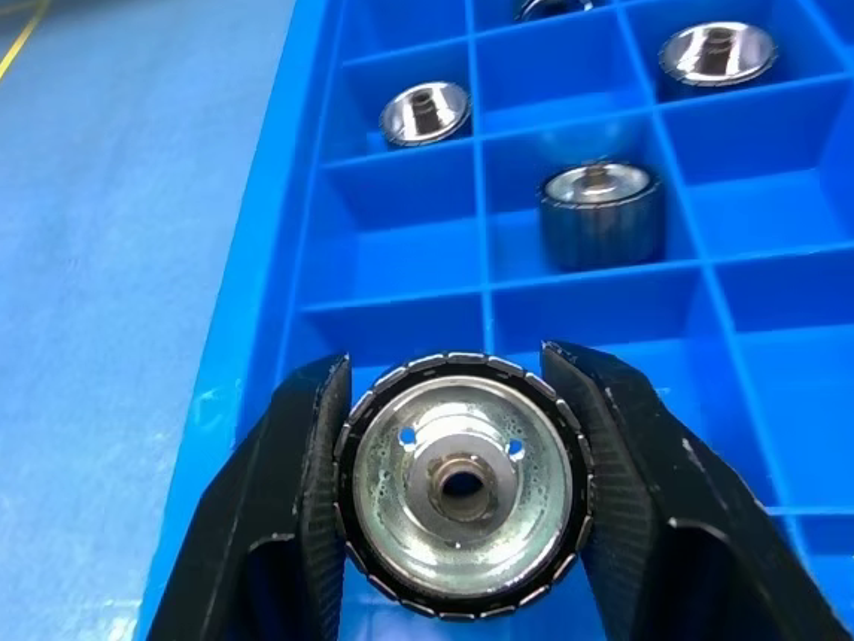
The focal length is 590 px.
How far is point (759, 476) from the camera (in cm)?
10.9
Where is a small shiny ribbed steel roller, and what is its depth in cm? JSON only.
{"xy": [601, 207], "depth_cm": 16.1}
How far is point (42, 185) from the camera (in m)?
0.31
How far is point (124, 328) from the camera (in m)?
0.24
